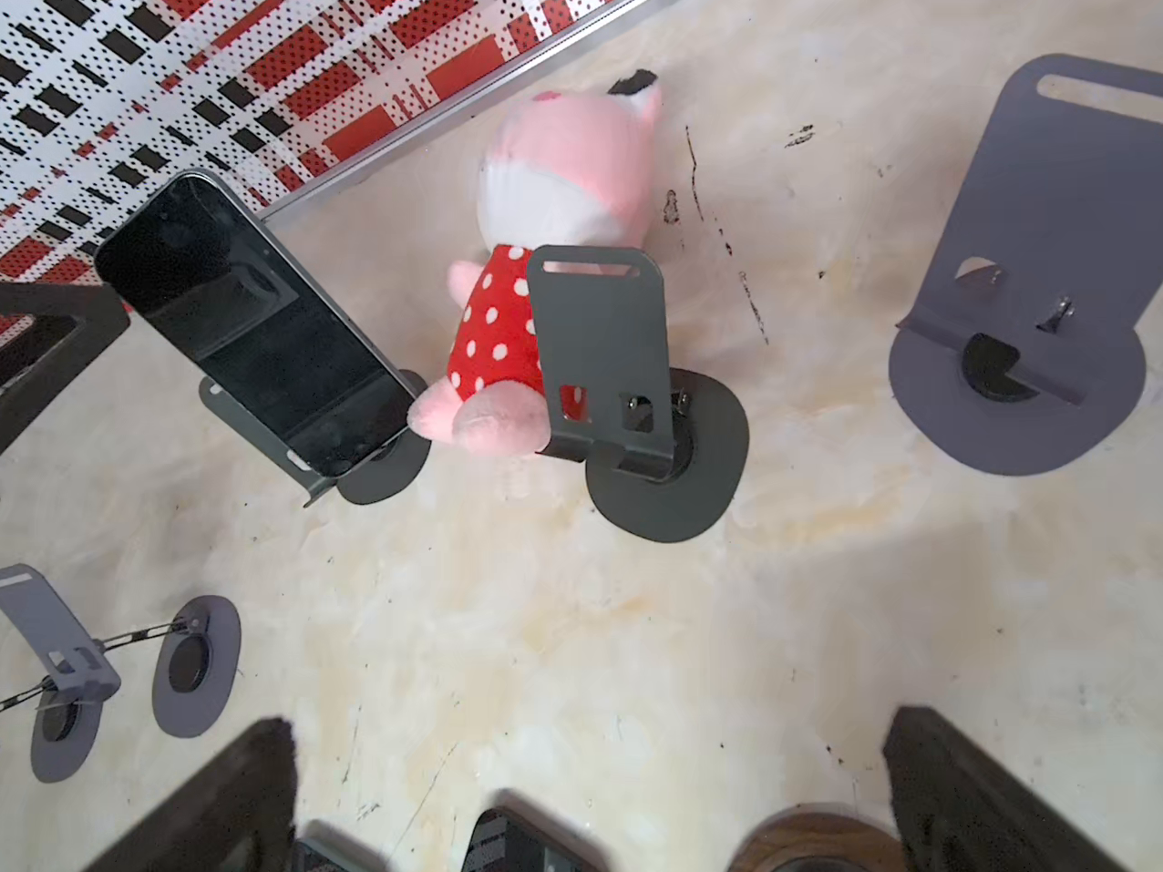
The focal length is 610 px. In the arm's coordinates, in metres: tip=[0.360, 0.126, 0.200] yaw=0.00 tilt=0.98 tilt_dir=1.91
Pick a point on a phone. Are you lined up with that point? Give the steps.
Phone: at (255, 343)
Going straight down, the gripper lands at: (794, 730)
Error right in the image: about -0.210 m
Error up in the image: about 0.161 m
Image right, in the arm's axes = (cos(yaw), sin(yaw)) = (cos(0.00), sin(0.00)) = (1.000, 0.000)
Image up, in the arm's axes = (-sin(yaw), cos(yaw)) = (0.000, 1.000)
Move = error right * image right + error up * image up = -0.210 * (1.000, 0.000) + 0.161 * (0.000, 1.000) = (-0.210, 0.161) m
Target = tip + move = (0.360, 0.126) + (-0.210, 0.161) = (0.150, 0.287) m
Length of the move = sqrt((-0.210)^2 + 0.161^2) = 0.265 m
Lined up (within 0.02 m)? 0.265 >= 0.02, so no
